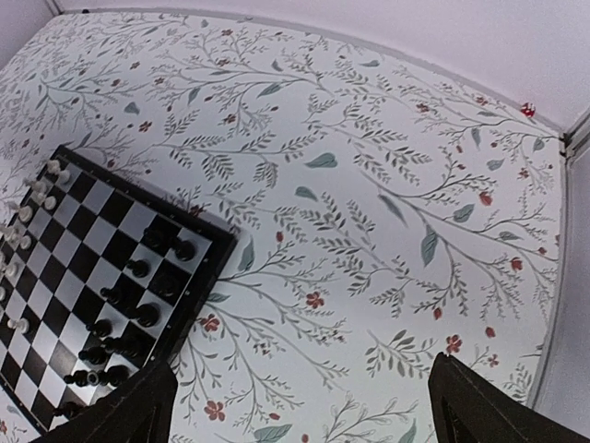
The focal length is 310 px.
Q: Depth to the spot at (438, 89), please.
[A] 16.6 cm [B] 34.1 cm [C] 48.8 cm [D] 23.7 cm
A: B
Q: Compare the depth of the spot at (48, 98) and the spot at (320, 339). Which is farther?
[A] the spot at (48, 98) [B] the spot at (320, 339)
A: A
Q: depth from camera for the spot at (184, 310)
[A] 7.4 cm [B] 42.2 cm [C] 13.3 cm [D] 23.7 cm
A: D
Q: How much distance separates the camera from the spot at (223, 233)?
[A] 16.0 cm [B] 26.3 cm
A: B
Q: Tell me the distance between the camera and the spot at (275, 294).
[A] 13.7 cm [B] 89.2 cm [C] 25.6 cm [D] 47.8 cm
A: C
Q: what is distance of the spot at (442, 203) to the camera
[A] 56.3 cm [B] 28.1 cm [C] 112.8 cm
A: B
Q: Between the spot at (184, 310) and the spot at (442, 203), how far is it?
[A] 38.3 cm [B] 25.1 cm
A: B
